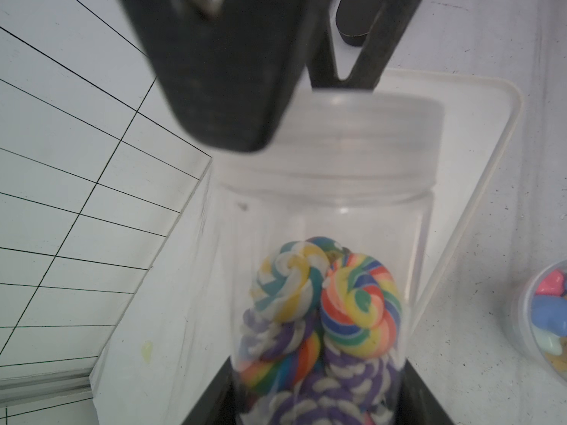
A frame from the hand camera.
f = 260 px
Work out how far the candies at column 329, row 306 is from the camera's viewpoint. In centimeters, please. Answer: 6.7 cm or so.
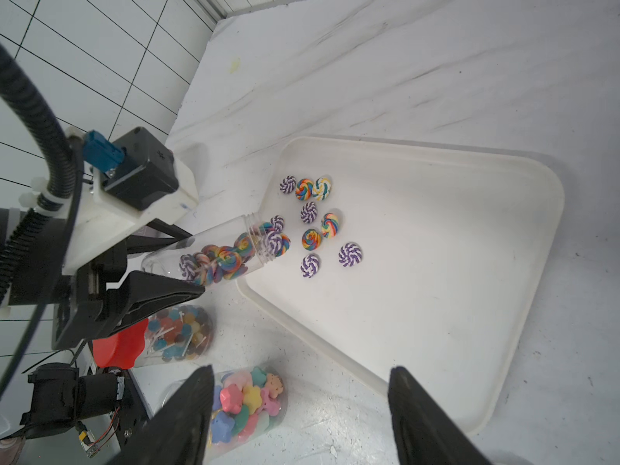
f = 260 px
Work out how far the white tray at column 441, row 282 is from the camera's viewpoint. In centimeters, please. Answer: 24.0 cm or so.
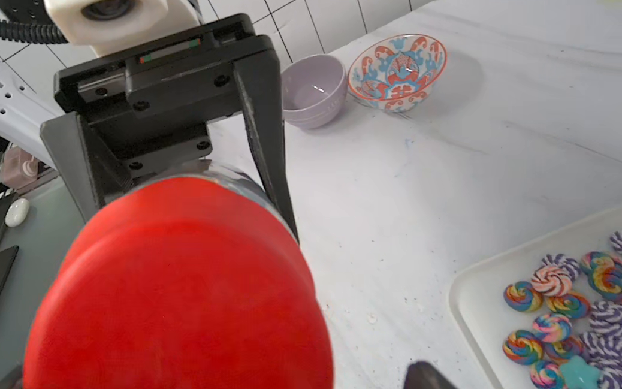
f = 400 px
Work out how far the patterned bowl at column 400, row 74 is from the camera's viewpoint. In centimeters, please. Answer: 60.2 cm or so.
